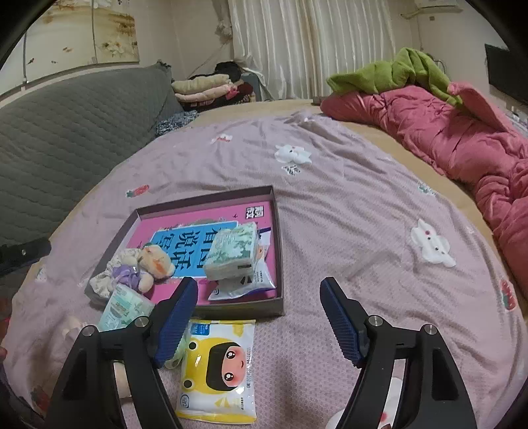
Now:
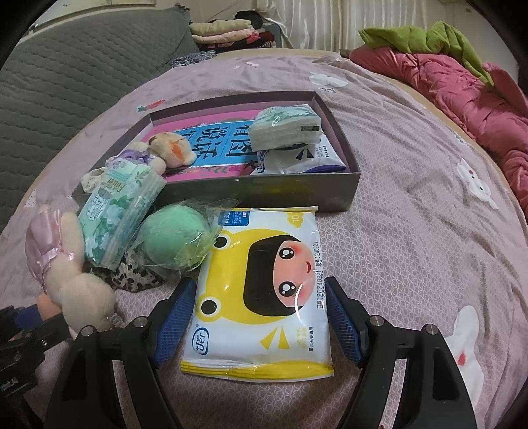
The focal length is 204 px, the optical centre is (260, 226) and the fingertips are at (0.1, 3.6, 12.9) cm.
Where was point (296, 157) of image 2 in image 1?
[240, 281]
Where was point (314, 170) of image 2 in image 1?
[252, 293]
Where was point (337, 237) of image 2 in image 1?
[269, 338]
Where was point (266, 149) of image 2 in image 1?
[217, 280]
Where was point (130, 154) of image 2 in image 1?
[126, 273]
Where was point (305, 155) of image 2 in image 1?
[246, 281]
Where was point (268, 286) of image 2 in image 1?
[219, 374]
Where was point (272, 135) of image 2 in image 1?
[218, 271]
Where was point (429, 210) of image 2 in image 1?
[363, 299]
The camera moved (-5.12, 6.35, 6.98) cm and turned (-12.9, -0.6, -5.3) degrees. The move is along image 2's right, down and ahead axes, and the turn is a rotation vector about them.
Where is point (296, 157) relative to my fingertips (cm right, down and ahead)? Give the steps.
Match in image 1: (240, 281)
Lens distortion: too large to triangulate
Estimated depth ≈ 15.5 cm
Right of the camera ≈ 2.8 cm
Down from the camera ≈ -5.5 cm
From the fingertips = (right, down, depth) − fingertips = (2.8, -5.5, 15.5) − (0.1, 3.6, 12.9) = (2.7, -9.1, 2.6) cm
Between the fingers? no
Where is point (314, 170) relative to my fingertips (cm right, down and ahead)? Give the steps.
Match in image 1: (252, 293)
Lens distortion: too large to triangulate
Estimated depth ≈ 14.9 cm
Right of the camera ≈ 4.1 cm
Down from the camera ≈ -4.3 cm
From the fingertips = (right, down, depth) − fingertips = (4.1, -4.3, 14.9) − (0.1, 3.6, 12.9) = (4.0, -7.9, 2.0) cm
Between the fingers? no
